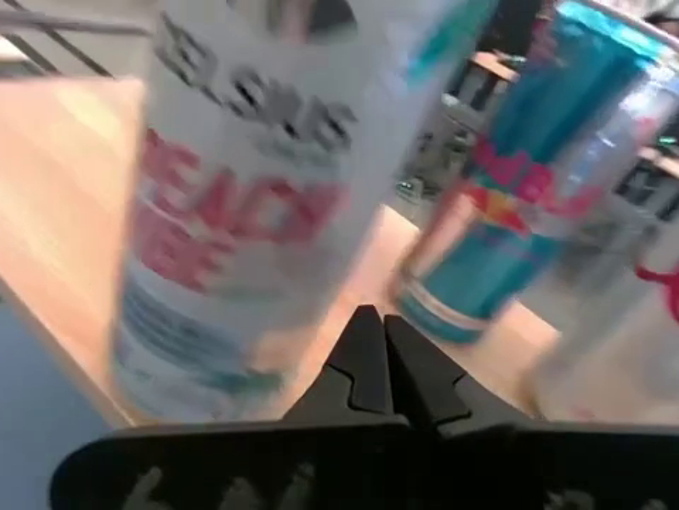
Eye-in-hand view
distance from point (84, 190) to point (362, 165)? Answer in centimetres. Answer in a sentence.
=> Taking depth into account, point (84, 190) and point (362, 165) are 14.2 centimetres apart.
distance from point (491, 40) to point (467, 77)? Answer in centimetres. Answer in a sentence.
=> Taking depth into account, point (491, 40) and point (467, 77) are 41.1 centimetres apart.
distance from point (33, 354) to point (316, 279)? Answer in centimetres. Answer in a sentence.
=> Taking depth into account, point (33, 354) and point (316, 279) are 25.0 centimetres apart.
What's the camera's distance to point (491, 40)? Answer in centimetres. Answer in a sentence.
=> Relative to the camera, point (491, 40) sits at a depth of 273.4 centimetres.
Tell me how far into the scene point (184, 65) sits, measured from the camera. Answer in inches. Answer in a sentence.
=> The depth of point (184, 65) is 3.3 inches.
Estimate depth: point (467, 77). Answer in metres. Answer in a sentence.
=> The distance from the camera to point (467, 77) is 2.538 metres.
